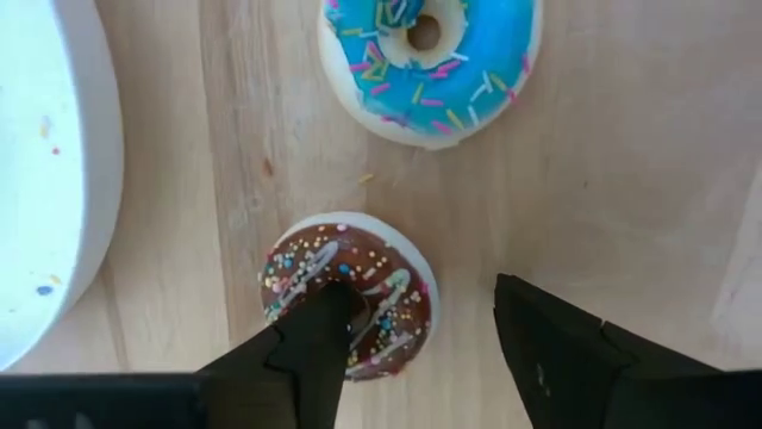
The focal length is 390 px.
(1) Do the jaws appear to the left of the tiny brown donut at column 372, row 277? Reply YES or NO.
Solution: NO
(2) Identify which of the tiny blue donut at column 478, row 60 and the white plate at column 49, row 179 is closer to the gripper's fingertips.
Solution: tiny blue donut
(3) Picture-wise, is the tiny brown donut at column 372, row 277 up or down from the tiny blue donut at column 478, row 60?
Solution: down
